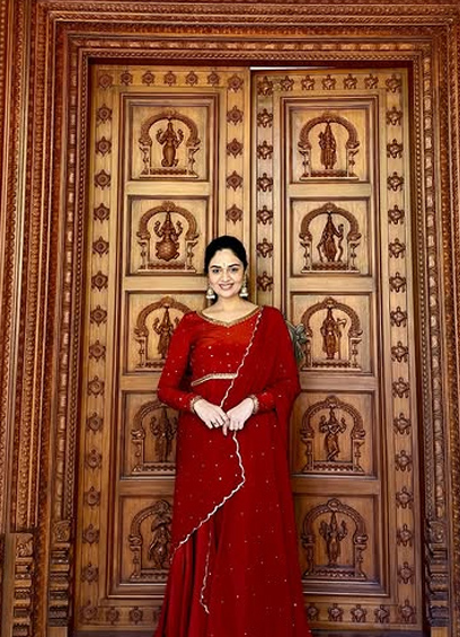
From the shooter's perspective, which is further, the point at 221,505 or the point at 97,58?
the point at 97,58

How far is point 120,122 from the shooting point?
12.4 ft

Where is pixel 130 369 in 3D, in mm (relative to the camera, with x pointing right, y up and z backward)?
(-492, -245, -3753)

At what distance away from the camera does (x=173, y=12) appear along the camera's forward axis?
3.50 m

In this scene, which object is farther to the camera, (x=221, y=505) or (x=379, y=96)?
(x=379, y=96)

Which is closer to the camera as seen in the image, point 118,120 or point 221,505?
point 221,505

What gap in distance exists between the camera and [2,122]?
130 inches

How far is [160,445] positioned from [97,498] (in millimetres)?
387

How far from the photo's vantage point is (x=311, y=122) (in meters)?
3.80

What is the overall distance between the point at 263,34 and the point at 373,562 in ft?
8.57

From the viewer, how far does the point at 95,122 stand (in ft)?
12.4

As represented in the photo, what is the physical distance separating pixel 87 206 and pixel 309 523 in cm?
189

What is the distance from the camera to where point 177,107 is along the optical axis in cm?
381

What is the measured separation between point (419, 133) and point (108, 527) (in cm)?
243

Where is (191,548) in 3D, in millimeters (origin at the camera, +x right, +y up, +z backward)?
(-161, -949, -3235)

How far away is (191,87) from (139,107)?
29 cm

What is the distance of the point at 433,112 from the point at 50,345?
85.1 inches

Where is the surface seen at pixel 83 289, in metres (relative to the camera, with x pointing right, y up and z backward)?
(-0.72, 0.15, -3.72)

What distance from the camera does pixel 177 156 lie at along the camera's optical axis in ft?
12.4

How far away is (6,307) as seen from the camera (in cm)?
335

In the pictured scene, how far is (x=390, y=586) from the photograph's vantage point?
12.1 feet
